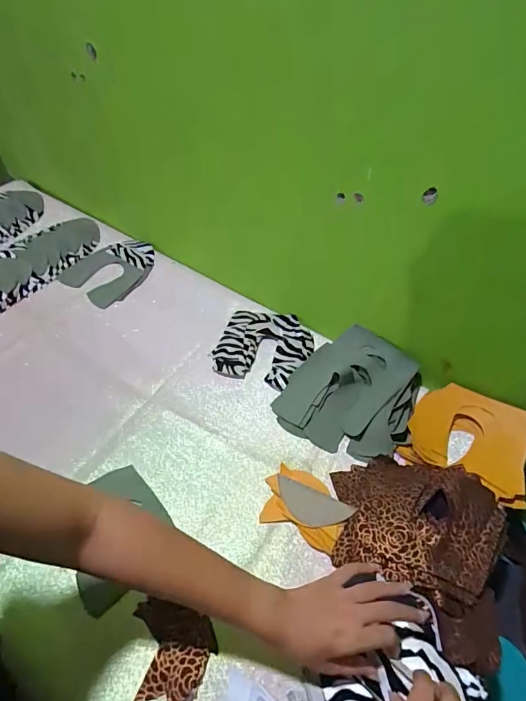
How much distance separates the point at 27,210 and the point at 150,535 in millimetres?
796

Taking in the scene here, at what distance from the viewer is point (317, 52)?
0.643ft

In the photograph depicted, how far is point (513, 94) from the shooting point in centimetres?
38.7

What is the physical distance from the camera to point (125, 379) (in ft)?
2.130

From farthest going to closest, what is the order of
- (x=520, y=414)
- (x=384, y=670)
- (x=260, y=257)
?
1. (x=260, y=257)
2. (x=520, y=414)
3. (x=384, y=670)

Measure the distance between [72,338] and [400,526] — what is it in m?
0.594

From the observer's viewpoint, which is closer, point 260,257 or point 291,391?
point 291,391

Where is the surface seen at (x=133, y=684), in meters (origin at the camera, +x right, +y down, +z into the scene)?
(-0.134, 0.346, 0.408)

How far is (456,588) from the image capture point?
0.440 m

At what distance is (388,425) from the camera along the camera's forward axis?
0.578 m

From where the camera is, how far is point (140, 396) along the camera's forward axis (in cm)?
63.3

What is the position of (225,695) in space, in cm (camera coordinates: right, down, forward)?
(-3.9, 35.4, 40.4)

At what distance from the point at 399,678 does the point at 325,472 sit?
0.773 feet

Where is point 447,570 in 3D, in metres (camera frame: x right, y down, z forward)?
(0.209, 0.250, 0.447)

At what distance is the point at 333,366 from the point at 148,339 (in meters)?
0.327

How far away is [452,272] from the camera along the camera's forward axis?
556mm

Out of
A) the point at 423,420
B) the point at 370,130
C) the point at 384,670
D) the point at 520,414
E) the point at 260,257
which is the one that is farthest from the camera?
the point at 260,257

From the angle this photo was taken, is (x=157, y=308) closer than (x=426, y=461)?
No

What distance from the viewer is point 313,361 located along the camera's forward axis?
0.652 m

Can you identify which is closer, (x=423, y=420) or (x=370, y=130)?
(x=370, y=130)

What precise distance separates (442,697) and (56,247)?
0.891 metres

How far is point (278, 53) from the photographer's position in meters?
0.203

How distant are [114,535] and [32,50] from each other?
78.9cm
